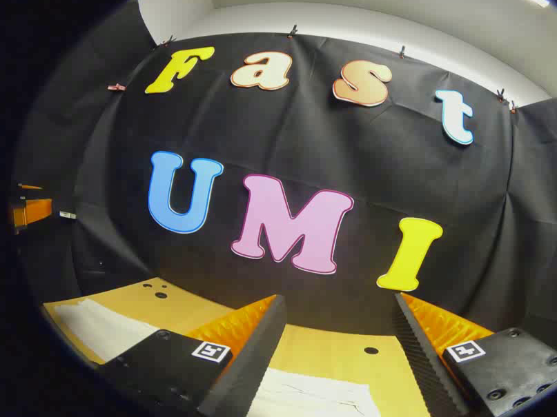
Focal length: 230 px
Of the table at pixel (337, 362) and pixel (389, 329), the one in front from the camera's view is the table at pixel (337, 362).
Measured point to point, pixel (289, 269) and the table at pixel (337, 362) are 37.9 cm apart.
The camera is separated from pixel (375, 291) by 63.1 cm.
